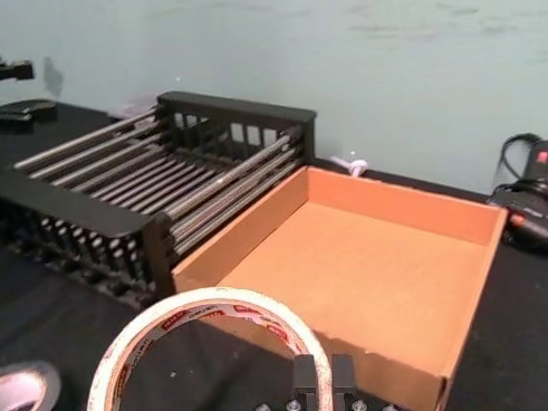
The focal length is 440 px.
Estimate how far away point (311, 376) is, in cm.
16.4
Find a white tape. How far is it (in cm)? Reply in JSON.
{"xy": [189, 306], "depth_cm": 18.9}
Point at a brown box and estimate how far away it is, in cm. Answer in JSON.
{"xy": [380, 264], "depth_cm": 37.7}
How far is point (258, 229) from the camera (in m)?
0.399
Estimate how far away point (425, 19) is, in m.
0.433
